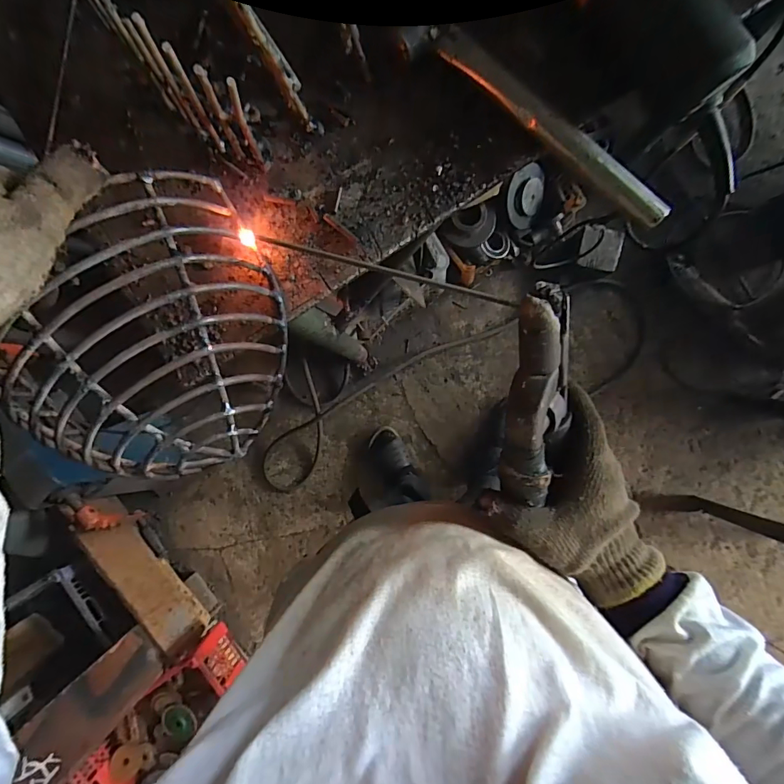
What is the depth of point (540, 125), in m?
0.320
